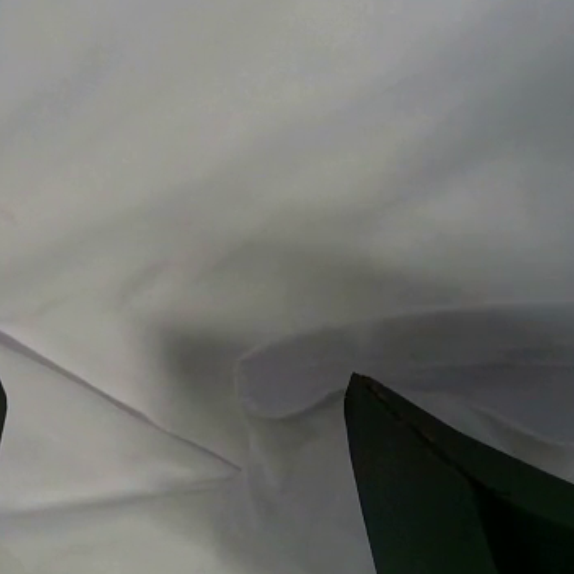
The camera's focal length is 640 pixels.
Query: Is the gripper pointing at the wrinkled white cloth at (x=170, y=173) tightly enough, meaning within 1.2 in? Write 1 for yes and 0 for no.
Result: 1
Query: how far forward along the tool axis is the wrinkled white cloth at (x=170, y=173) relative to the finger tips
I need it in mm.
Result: 57 mm from the fingertips.
